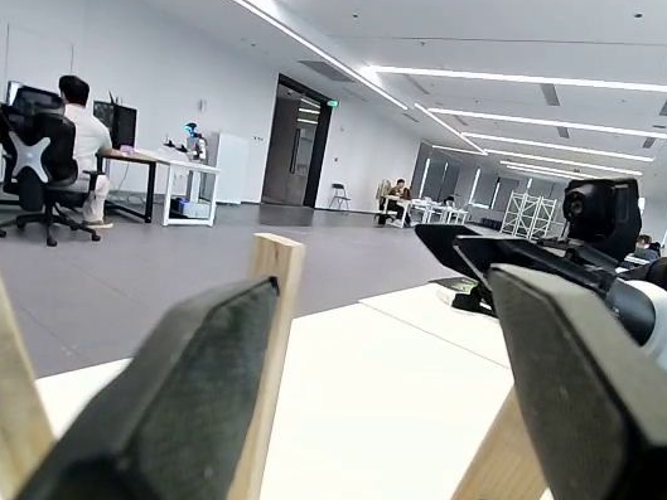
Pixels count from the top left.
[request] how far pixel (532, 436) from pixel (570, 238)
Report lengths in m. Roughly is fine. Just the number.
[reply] 0.25
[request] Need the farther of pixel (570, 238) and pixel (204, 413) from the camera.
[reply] pixel (570, 238)
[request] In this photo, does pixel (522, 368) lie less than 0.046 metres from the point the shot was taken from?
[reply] no
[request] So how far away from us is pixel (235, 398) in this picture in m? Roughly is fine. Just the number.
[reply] 0.08
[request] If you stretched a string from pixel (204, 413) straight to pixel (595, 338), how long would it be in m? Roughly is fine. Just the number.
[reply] 0.07
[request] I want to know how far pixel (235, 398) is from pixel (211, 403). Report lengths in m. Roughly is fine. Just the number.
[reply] 0.01
